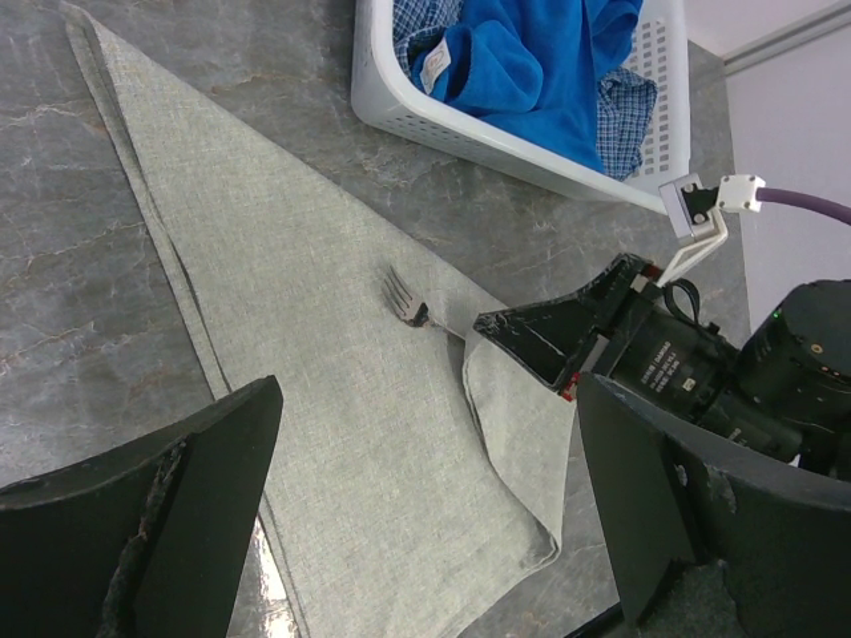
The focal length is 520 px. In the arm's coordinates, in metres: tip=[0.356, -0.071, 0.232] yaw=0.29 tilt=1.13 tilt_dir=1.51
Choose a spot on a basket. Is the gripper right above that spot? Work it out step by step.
Basket: pixel (376, 72)
Spot straight below the gripper: (225, 389)
Offset right in the picture ≈ 0.050 m
Offset up in the picture ≈ 0.180 m
Picture right, in the arm's axes = (cos(yaw), sin(yaw)) = (cos(0.29), sin(0.29)) = (0.958, 0.286)
Picture up, in the arm's axes = (-sin(yaw), cos(yaw)) = (-0.286, 0.958)
Move = offset right × picture right + offset up × picture up = 0.050 × (0.958, 0.286) + 0.180 × (-0.286, 0.958) = (-0.004, 0.187) m
Target = tip + move = (0.356, -0.071) + (-0.004, 0.187) = (0.352, 0.116) m
Length of the move = √((-0.004)² + 0.187²) = 0.187 m
Lined up (within 0.02 m)? 0.187 ≥ 0.02, so no
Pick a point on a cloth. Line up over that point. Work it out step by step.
Cloth: pixel (412, 505)
Spot straight below the gripper: (225, 389)
Offset right in the picture ≈ 0.145 m
Offset up in the picture ≈ -0.089 m
Picture right, in the arm's axes = (cos(yaw), sin(yaw)) = (cos(0.29), sin(0.29)) = (0.958, 0.286)
Picture up, in the arm's axes = (-sin(yaw), cos(yaw)) = (-0.286, 0.958)
Move = offset right × picture right + offset up × picture up = 0.145 × (0.958, 0.286) + (-0.089) × (-0.286, 0.958) = (0.164, -0.044) m
Target = tip + move = (0.356, -0.071) + (0.164, -0.044) = (0.520, -0.115) m
Length of the move = √(0.164² + (-0.044)²) = 0.170 m
Lined up before the move (within 0.02 m)? 0.170 ≥ 0.02, so no
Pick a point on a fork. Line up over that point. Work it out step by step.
Fork: pixel (408, 306)
Spot straight below the gripper: (225, 389)
Offset right in the picture ≈ 0.134 m
Offset up in the picture ≈ 0.064 m
Picture right, in the arm's axes = (cos(yaw), sin(yaw)) = (cos(0.29), sin(0.29)) = (0.958, 0.286)
Picture up, in the arm's axes = (-sin(yaw), cos(yaw)) = (-0.286, 0.958)
Move = offset right × picture right + offset up × picture up = 0.134 × (0.958, 0.286) + 0.064 × (-0.286, 0.958) = (0.110, 0.100) m
Target = tip + move = (0.356, -0.071) + (0.110, 0.100) = (0.466, 0.029) m
Length of the move = √(0.110² + 0.100²) = 0.149 m
Lined up before the move (within 0.02 m)? 0.149 ≥ 0.02, so no
